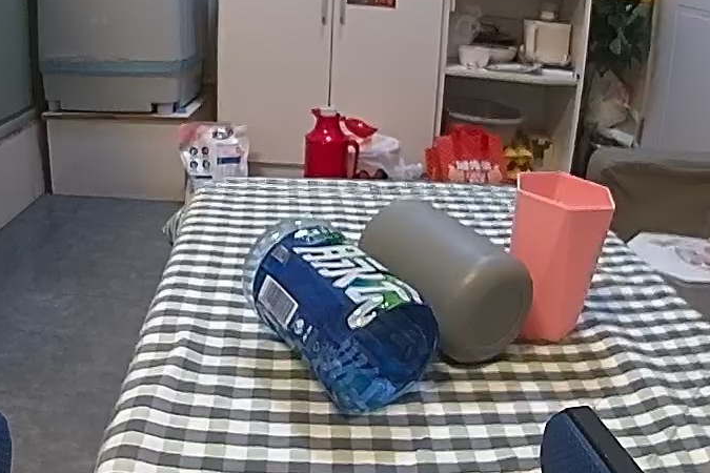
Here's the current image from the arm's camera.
(1) To slide the grey cylinder at [469, 282] until it touches the blue labelled bottle at [329, 301], which way, left or right, must the grey cylinder at [469, 282] be pushed as seen in the image?
Solution: left
(2) With x increasing rightward in the image, would sorting the list [the grey cylinder at [469, 282], the blue labelled bottle at [329, 301]] by descending x leave it unchanged?
Solution: yes
